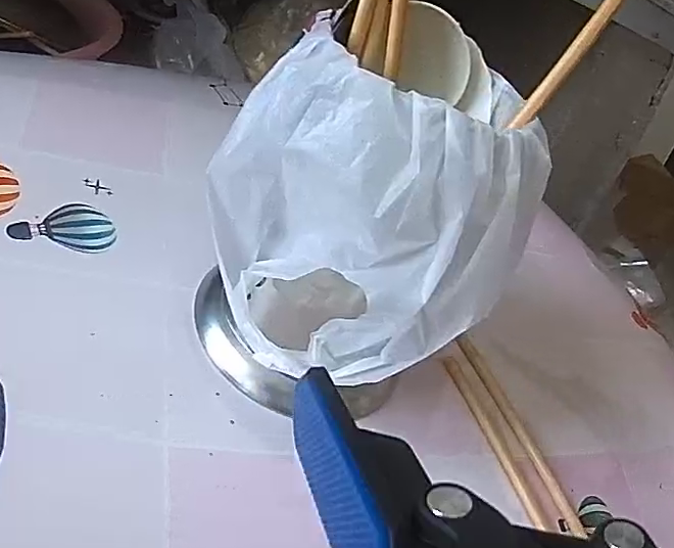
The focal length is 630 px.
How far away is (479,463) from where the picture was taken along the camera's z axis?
1.084ft

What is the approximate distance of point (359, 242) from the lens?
22.6 cm

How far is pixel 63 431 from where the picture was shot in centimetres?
24.2

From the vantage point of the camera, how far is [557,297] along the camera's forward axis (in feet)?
1.610

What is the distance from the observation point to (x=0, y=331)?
0.861 ft

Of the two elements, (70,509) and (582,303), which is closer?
(70,509)

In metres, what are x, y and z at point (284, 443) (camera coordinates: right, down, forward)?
(-0.022, 0.080, 0.290)

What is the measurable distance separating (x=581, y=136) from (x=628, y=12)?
15.2cm

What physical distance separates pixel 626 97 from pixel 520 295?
0.325 metres

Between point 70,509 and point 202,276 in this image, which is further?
point 202,276

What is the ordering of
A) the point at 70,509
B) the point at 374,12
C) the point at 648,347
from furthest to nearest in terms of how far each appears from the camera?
the point at 648,347, the point at 374,12, the point at 70,509

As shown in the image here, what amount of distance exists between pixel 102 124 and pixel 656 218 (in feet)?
3.517

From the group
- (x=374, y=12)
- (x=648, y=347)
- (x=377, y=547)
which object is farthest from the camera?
(x=648, y=347)

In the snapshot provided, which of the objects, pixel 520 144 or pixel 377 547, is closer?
pixel 377 547

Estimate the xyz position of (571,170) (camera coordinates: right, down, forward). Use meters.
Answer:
(0.277, -0.111, 0.685)

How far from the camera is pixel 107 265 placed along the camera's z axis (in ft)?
1.060

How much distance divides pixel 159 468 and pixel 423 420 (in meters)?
0.149

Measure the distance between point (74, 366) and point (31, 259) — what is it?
2.89 inches

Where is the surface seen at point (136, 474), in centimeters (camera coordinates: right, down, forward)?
(-8.0, 8.5, 24.4)

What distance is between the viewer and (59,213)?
1.097 ft

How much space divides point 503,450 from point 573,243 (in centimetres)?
29.8

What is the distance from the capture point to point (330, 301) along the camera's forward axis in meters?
0.249

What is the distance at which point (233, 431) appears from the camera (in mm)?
282
